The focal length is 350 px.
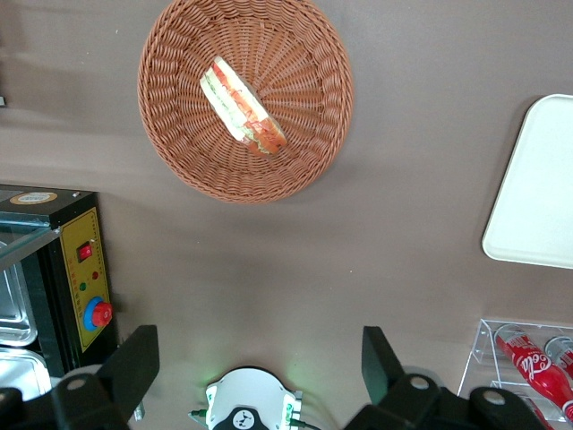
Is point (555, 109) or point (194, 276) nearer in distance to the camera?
point (555, 109)

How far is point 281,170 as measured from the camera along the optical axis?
0.541m

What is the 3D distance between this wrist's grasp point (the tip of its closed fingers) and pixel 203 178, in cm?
40.0

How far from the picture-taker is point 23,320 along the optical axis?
563 millimetres

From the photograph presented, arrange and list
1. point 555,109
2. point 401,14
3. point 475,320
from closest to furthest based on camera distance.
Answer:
point 401,14, point 555,109, point 475,320

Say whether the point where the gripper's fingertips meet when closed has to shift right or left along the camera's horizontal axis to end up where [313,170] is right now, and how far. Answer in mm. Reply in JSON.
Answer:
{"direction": "right", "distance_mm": 48}

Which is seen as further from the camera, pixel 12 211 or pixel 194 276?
pixel 194 276

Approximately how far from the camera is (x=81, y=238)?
0.552m

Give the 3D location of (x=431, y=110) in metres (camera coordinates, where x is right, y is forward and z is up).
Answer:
(0.210, 0.512, 0.161)

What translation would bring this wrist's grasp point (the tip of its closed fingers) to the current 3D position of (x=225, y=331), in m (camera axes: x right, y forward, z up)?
(-0.114, 0.523, -0.168)

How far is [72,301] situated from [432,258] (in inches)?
23.51

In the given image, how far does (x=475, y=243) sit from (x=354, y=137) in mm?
277

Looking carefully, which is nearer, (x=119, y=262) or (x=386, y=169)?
(x=386, y=169)

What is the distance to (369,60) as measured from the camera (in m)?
0.492

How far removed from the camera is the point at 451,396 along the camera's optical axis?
0.107m

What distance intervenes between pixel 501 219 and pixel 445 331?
0.236 m

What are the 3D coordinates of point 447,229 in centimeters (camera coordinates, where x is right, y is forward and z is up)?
(26.5, 57.9, -1.7)

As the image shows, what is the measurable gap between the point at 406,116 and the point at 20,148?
24.56 inches

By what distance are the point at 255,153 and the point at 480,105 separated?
0.340m

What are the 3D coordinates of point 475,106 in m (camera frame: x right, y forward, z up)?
(0.274, 0.506, 0.166)

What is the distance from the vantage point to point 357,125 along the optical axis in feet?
1.726

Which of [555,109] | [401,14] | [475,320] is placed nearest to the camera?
[401,14]

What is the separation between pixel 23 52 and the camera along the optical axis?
0.518 meters

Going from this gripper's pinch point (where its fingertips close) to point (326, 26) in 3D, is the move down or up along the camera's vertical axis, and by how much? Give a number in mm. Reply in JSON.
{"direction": "up", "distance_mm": 297}

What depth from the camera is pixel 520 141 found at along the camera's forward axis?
0.518 metres

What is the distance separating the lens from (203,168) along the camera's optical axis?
1.769ft

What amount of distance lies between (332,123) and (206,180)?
20.6cm
